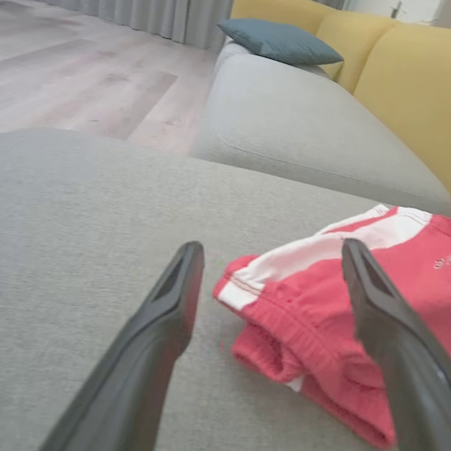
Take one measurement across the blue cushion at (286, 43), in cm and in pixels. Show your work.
Physical size ≈ 65.1 cm
Edge pixels: (218, 24), (342, 59)
Size in pixels = √((342 - 218)² + (59 - 24)²) = 129 px
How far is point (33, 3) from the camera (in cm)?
299.1
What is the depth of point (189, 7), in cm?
333.3
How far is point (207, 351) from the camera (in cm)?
21.5
